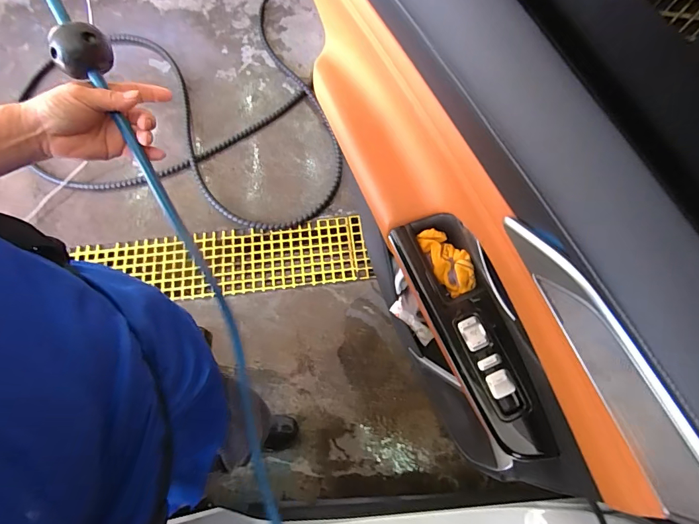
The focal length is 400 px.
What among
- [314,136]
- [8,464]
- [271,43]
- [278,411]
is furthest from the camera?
[271,43]

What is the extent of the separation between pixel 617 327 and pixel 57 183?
7.253 ft

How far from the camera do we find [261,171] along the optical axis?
1768 mm

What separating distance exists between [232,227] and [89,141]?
48.22 inches

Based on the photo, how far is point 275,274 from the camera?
158.1cm

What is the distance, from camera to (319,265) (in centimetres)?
159.2

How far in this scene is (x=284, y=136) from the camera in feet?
6.00

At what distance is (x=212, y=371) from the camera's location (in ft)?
1.63

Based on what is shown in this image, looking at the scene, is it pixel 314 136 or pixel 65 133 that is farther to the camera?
pixel 314 136

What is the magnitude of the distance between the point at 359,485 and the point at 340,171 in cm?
123.0

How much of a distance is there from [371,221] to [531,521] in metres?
1.12

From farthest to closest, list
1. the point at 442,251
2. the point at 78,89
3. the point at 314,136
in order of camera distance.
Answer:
the point at 314,136 → the point at 442,251 → the point at 78,89

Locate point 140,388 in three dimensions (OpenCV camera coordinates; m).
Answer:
(-0.202, 0.123, 0.384)

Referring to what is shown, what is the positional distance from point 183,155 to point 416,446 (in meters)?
1.55

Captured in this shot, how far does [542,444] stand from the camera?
1.608 ft

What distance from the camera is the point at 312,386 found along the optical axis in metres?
1.41

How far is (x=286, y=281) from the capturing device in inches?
61.79

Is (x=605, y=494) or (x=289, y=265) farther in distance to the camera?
(x=289, y=265)

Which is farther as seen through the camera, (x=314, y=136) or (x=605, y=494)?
(x=314, y=136)

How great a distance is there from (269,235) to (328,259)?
27.3 cm

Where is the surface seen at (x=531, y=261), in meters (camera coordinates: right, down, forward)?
(0.163, -0.001, 0.355)

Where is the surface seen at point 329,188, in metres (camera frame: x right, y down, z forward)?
(-0.088, -0.318, 1.721)

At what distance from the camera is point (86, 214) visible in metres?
1.76
